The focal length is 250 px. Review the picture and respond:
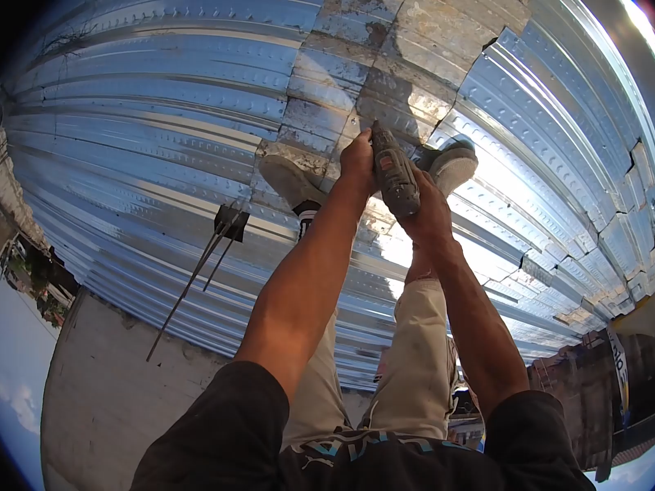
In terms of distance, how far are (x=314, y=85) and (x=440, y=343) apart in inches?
23.85

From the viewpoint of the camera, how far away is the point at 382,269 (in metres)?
1.03

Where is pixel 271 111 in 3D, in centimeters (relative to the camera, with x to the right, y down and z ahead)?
(-15.3, -35.9, 59.6)

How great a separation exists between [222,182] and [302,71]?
493 millimetres

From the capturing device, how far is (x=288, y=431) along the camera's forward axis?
0.35m

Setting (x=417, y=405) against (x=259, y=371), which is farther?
(x=417, y=405)

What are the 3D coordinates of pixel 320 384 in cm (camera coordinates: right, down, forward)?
(-1.6, 24.3, 39.2)

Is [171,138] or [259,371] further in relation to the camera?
[171,138]

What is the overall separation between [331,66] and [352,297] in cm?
93.5

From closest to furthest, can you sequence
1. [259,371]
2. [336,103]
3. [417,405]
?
[259,371], [417,405], [336,103]

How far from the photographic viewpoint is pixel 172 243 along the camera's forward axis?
104.9 cm

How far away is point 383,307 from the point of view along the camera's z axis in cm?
114.6

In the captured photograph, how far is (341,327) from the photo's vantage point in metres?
1.50

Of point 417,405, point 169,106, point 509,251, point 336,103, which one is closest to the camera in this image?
point 417,405

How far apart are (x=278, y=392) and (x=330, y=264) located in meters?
0.16

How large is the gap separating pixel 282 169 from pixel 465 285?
1.661ft

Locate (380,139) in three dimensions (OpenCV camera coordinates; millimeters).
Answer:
(82, -170, 370)

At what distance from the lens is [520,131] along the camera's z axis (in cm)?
46.0

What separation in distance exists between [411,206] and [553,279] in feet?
3.58

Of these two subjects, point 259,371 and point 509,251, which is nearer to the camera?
point 259,371

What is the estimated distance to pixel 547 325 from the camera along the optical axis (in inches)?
43.83

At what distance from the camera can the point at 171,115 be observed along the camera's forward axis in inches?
23.94

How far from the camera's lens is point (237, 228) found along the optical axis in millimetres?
886
